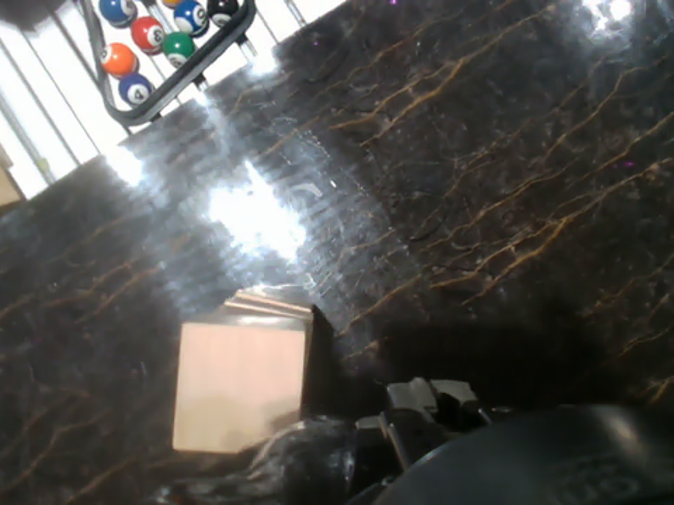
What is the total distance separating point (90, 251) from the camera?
485 millimetres

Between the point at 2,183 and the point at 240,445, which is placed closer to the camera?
the point at 240,445

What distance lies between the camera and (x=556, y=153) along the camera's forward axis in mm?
503

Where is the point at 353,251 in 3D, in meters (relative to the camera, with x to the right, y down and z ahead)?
(0.013, -0.001, 0.494)

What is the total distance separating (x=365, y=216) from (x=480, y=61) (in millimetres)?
151

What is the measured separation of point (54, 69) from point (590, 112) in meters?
0.420

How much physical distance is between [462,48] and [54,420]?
16.78 inches

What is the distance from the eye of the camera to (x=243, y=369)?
0.245m

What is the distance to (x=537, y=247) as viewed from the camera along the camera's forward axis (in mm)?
500

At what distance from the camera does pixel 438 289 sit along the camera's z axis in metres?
0.496

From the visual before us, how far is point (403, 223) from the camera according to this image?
49.6cm

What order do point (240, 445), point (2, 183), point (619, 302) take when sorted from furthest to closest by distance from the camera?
point (619, 302) → point (2, 183) → point (240, 445)

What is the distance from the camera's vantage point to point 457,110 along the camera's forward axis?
1.641 ft

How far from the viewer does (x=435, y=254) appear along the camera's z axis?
19.55 inches

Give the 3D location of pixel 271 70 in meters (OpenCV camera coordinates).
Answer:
(-0.051, -0.142, 0.495)

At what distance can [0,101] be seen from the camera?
1.609 ft

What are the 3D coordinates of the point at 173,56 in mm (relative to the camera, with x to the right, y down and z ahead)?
(-123, -148, 478)

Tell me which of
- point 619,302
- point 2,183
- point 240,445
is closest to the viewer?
point 240,445

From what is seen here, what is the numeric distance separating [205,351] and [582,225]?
1.174 ft

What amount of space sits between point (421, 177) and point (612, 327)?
188 mm

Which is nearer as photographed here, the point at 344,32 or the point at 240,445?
the point at 240,445

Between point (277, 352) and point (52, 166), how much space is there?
0.333m
